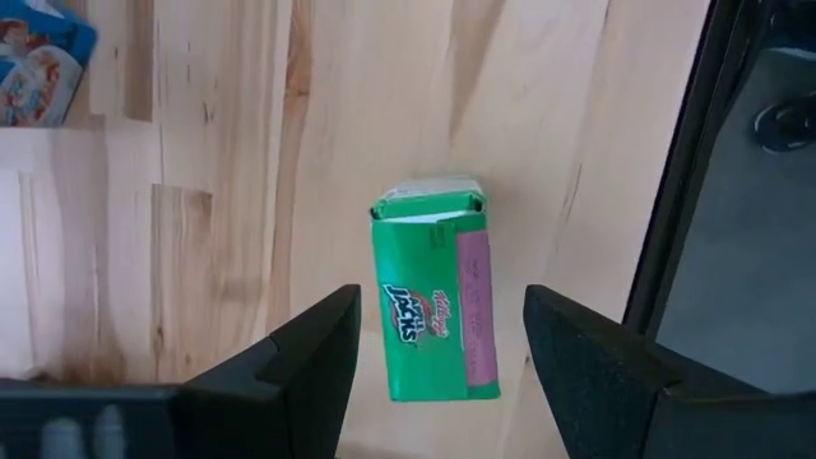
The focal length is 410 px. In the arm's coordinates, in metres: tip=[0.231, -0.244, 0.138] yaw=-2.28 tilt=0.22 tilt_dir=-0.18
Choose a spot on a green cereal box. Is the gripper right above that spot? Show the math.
Green cereal box: pixel (434, 300)
Where the gripper would land: (450, 278)
Gap right in the image: about -0.006 m
Gap up in the image: about -0.007 m
Image right, in the arm's axes = (cos(yaw), sin(yaw)) = (cos(-2.28), sin(-2.28)) = (-0.651, -0.759)
Image up, in the arm's axes = (-sin(yaw), cos(yaw)) = (0.759, -0.651)
Move = gap right * image right + gap up * image up = -0.006 * (-0.651, -0.759) + (-0.007) * (0.759, -0.651) = (-0.001, 0.009) m
New position = tip + move = (0.231, -0.244) + (-0.001, 0.009) = (0.230, -0.235) m
Length of the move = sqrt((-0.001)^2 + 0.009^2) = 0.009 m
Lined up (within 0.02 m)? 0.009 < 0.02, so yes
